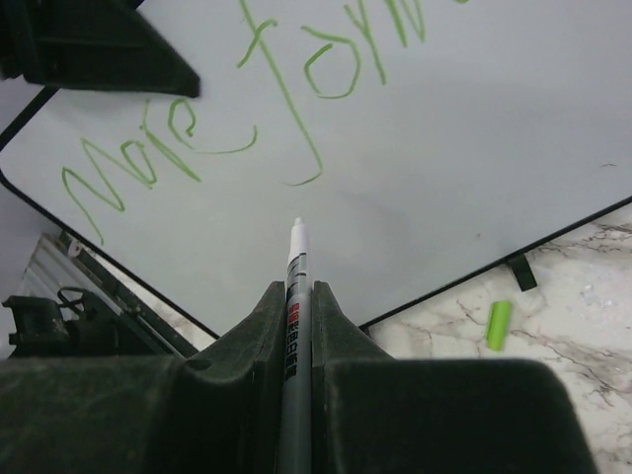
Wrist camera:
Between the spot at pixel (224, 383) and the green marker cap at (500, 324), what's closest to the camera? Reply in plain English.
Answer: The spot at pixel (224, 383) is the nearer one.
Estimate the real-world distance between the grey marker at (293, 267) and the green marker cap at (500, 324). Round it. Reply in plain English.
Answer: It's about 24 cm.
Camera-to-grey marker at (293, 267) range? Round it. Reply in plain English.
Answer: The camera is 15 cm from the grey marker at (293, 267).
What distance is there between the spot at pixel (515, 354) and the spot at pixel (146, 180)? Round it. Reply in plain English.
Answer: My estimate is 32 cm.
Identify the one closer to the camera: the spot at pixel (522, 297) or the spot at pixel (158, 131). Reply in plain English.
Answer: That's the spot at pixel (158, 131).
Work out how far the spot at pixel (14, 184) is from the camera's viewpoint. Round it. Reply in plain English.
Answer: It's about 27 cm away.
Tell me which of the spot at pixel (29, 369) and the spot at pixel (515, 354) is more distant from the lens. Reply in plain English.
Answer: The spot at pixel (515, 354) is farther.
